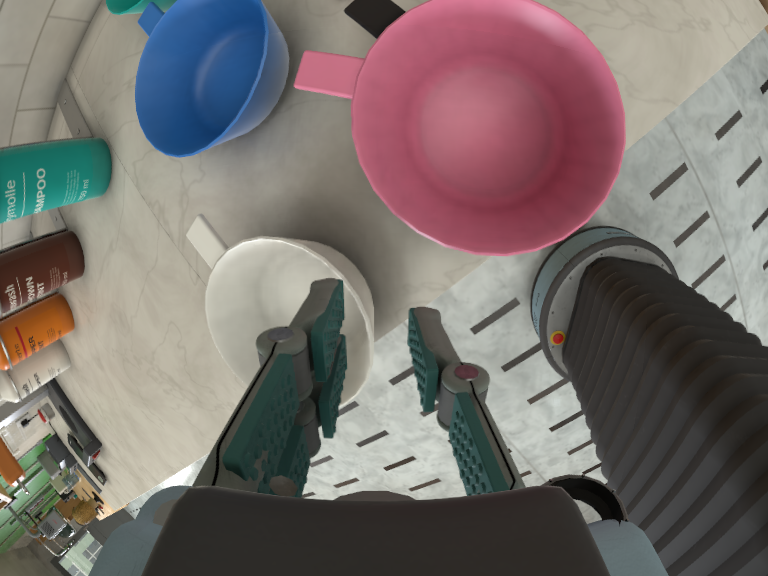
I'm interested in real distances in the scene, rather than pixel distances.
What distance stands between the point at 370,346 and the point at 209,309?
126 millimetres

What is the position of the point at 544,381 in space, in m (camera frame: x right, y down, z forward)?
(0.646, 0.376, 1.208)

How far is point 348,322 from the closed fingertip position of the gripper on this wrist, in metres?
0.138

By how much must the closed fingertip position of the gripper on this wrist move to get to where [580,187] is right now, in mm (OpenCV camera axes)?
(104, -75, 15)

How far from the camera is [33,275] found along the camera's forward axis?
267 millimetres

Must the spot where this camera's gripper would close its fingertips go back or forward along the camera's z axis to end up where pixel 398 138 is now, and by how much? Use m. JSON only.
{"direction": "forward", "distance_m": 0.051}

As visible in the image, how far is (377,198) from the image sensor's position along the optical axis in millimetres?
230

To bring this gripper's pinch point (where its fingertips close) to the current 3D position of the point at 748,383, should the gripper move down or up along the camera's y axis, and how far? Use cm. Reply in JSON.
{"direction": "down", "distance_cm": 9.8}

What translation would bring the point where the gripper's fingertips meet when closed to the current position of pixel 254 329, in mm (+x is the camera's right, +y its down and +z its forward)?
(-105, 12, 134)

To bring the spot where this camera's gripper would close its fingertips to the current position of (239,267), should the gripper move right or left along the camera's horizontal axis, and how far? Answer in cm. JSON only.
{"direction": "left", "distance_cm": 10.3}

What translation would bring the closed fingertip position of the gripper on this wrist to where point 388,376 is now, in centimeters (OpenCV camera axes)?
(2.2, 34.8, 124.3)

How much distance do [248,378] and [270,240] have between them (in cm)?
11.9

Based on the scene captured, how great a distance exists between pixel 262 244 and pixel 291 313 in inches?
3.31

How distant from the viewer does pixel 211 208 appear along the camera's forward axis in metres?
0.267

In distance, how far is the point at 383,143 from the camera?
16.7cm

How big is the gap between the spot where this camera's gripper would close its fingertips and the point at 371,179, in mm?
78

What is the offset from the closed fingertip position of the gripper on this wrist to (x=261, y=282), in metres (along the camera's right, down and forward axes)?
(-0.098, -0.028, 0.134)

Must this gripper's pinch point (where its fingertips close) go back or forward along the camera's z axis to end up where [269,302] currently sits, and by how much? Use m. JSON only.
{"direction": "forward", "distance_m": 0.145}

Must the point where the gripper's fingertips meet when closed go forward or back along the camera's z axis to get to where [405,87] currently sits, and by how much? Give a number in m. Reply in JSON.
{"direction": "forward", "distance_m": 0.038}

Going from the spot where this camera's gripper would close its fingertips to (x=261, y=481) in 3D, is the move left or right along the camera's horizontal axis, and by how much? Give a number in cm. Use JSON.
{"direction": "left", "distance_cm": 2.2}
